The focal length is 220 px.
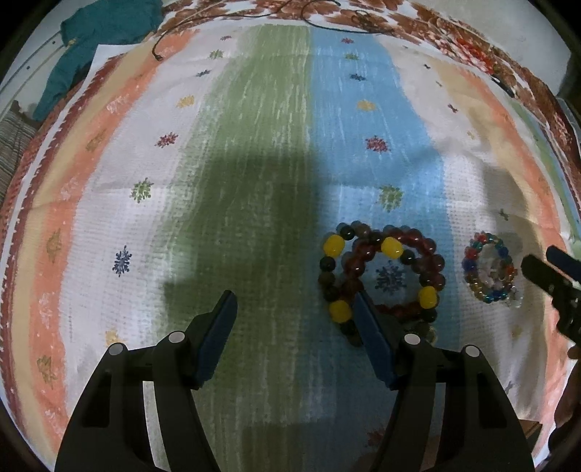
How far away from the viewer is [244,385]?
10.5 cm

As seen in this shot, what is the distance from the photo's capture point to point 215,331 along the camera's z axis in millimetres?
84

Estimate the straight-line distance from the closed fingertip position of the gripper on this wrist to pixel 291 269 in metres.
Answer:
0.02

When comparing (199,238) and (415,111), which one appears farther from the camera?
(415,111)

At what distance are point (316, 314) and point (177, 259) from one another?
93 mm

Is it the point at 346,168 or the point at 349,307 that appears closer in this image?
the point at 349,307

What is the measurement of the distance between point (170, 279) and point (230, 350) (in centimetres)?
5.7

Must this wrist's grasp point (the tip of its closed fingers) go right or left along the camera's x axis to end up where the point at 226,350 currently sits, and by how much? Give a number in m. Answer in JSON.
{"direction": "left", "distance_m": 0.039}

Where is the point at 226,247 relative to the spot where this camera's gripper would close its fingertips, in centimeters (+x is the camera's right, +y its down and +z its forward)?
(-4.2, -3.0, 0.3)

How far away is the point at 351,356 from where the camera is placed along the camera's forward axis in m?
0.12

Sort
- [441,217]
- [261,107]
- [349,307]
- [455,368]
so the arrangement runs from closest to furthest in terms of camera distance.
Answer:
[455,368] → [349,307] → [441,217] → [261,107]

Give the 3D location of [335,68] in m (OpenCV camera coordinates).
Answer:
(0.050, -0.208, 0.210)

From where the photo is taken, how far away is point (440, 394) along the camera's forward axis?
0.10 metres

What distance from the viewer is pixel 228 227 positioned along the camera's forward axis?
138 mm

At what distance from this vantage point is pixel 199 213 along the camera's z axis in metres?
0.14

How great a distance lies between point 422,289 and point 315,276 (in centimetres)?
6.8

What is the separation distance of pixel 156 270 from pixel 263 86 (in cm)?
19.9

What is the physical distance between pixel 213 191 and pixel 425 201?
15.9 centimetres

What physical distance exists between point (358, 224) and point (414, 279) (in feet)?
0.18

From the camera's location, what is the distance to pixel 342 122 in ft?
0.58

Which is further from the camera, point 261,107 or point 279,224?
point 261,107

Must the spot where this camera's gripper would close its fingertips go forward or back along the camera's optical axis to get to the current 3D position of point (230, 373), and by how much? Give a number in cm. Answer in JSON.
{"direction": "back", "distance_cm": 2.3}

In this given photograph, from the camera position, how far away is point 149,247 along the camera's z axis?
0.13m

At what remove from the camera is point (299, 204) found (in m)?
0.15

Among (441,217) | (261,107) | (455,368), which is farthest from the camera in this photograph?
(261,107)

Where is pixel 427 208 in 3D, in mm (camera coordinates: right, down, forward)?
(103, -24, 149)

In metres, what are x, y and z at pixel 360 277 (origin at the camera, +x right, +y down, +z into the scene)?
(0.041, 0.023, 0.134)
